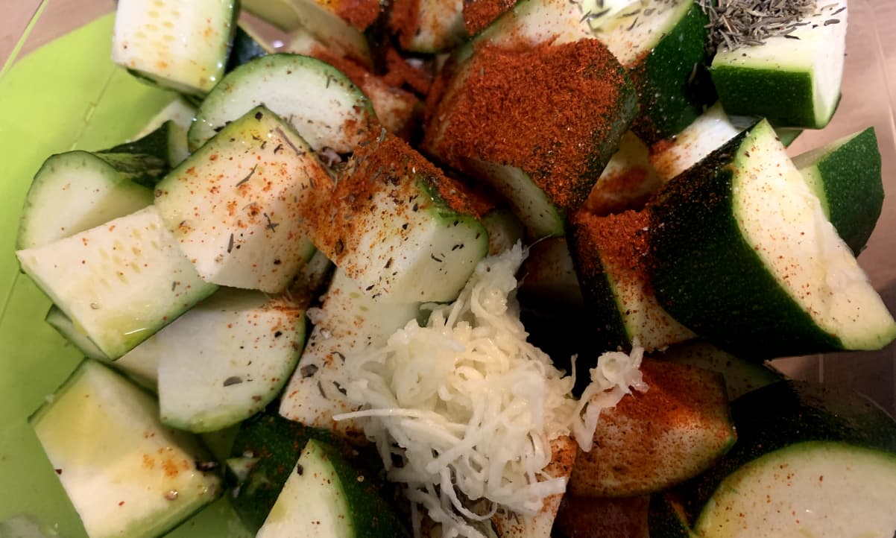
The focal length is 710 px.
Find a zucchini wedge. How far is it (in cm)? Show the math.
Pixel: (118, 279)
Edges: (23, 270), (217, 287)
Size in pixels = sqrt((217 - 23)^2 + (287 - 270)^2) = 195 px
True size ≈ 3.6 cm
Distance = focal length * true size / size in pixels = 710 * 3.6 / 195 = 13.1 cm
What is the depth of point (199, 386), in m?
0.143
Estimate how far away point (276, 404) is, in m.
0.149
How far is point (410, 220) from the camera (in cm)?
12.2
